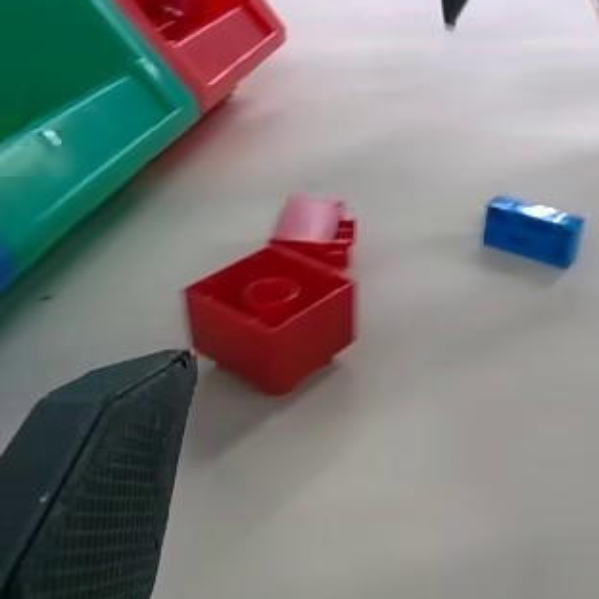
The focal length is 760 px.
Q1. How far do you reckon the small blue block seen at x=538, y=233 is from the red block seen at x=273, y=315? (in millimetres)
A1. about 104 mm

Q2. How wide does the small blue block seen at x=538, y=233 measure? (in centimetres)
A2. about 1.7 cm

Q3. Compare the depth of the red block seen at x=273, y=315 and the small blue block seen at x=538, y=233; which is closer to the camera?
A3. the red block

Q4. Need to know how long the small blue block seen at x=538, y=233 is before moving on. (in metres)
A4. about 0.033 m

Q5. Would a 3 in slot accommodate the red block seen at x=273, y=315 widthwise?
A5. yes

